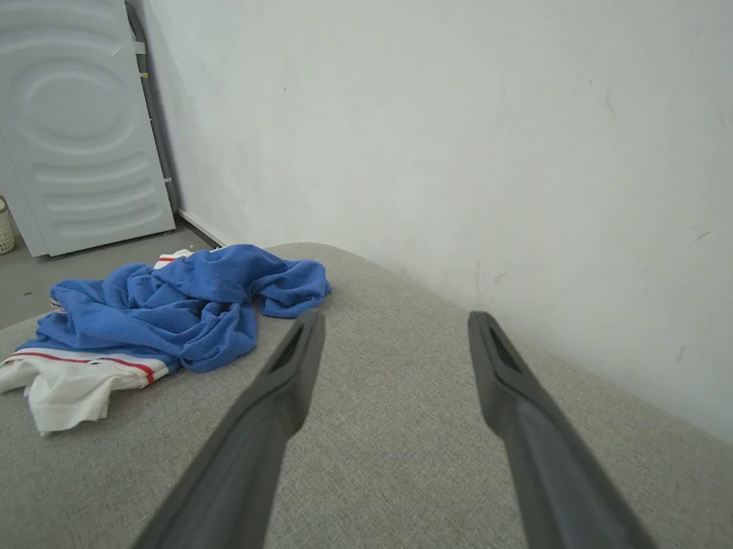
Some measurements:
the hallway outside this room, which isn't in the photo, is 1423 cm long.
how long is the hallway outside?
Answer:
1423 cm
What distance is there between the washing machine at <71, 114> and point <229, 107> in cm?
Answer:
62.5 cm.
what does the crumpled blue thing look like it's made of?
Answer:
it looks like it's made of soft fabric.
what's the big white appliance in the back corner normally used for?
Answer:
washing or drying clothes
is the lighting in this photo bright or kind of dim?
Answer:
kind of dim
